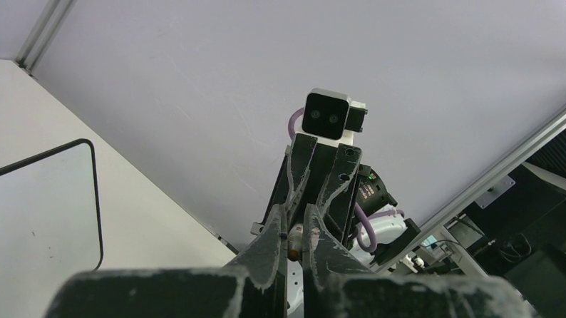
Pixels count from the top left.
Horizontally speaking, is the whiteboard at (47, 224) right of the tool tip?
no

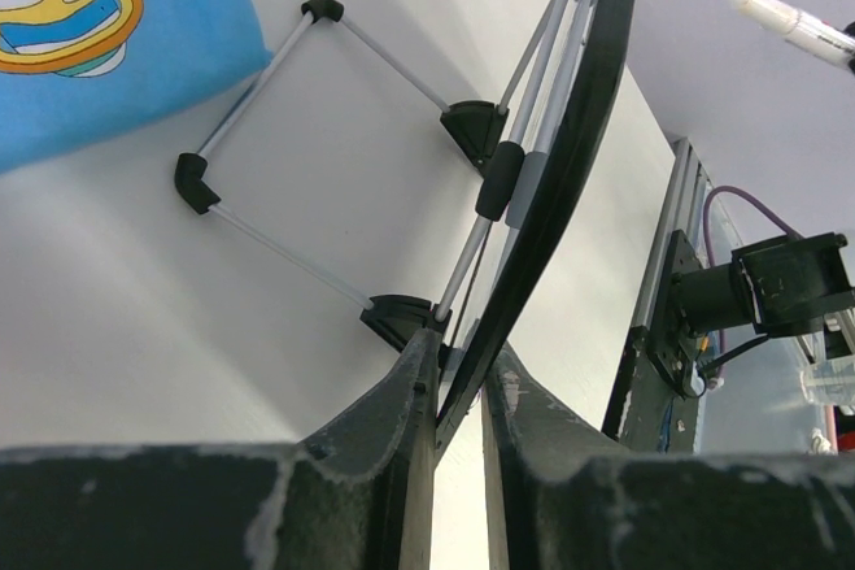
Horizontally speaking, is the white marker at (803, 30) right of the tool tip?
yes

